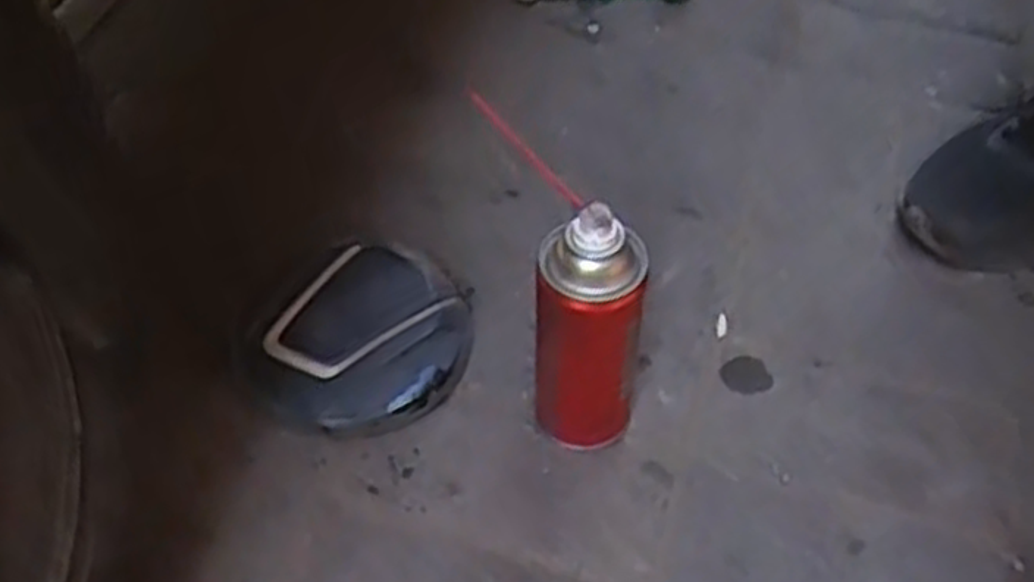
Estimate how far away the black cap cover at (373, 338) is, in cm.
69.5
